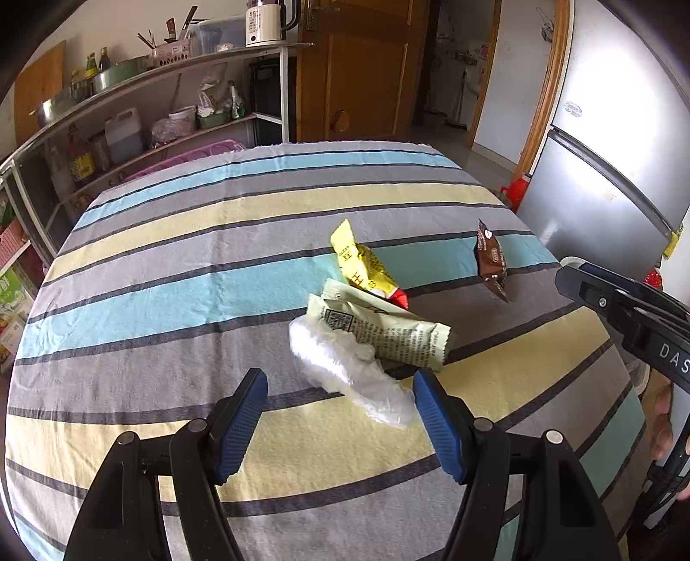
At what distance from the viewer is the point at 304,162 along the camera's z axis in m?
0.30

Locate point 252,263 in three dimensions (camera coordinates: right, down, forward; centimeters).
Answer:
(-6.5, -2.8, 18.3)

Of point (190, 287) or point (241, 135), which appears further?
point (241, 135)

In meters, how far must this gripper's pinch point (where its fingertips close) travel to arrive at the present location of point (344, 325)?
0.03

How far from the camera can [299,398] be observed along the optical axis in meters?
0.13

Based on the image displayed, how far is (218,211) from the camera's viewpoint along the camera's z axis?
22.5 centimetres

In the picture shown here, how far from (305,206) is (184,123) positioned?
1.05 m

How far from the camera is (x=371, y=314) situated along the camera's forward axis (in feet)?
0.46

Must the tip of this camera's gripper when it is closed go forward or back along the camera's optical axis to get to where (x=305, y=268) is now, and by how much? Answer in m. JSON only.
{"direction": "forward", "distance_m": 0.053}

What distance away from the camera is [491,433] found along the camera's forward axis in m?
0.07

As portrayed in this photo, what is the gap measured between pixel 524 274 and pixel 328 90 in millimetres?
1197

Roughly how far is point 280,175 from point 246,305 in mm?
185

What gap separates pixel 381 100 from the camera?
3.645ft

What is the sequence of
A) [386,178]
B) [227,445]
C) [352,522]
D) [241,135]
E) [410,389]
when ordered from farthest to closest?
[241,135] > [386,178] > [410,389] > [352,522] > [227,445]

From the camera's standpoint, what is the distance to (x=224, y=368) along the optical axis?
133mm

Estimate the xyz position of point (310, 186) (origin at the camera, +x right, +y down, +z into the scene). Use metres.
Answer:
(-0.033, -0.121, 0.258)

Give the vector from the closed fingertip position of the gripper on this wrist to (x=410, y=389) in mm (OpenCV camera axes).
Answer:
(37, 12, 3)

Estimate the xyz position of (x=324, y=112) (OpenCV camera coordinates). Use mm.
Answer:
(-80, -879, 999)

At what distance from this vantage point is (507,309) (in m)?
0.17

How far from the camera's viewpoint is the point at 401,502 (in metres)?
0.10

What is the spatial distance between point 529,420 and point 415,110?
3.11 metres

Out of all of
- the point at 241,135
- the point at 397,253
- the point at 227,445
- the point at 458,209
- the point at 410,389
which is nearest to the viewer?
the point at 227,445

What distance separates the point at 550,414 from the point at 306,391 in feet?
0.51

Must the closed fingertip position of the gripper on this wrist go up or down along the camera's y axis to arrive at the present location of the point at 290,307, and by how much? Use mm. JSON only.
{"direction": "up", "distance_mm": 32}

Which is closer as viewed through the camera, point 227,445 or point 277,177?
point 227,445

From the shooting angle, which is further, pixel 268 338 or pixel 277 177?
pixel 277 177

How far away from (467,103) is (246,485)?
157.69 inches
